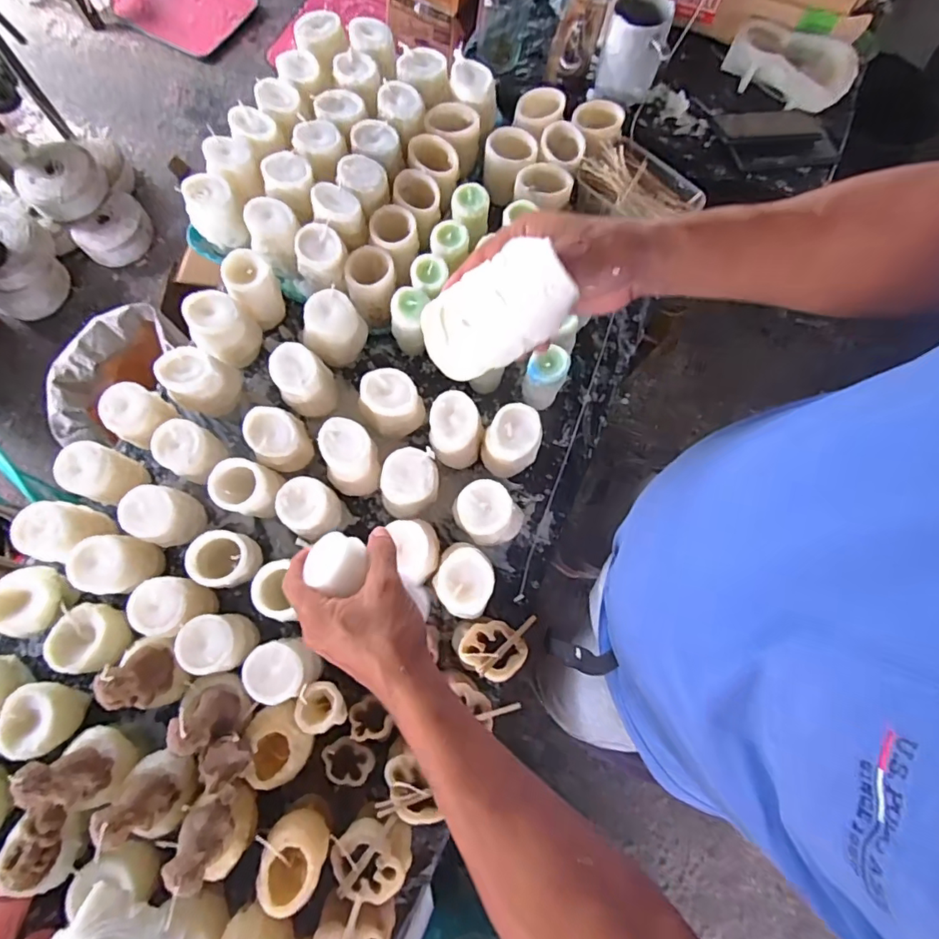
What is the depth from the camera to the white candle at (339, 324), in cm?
67.0
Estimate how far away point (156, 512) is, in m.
0.575
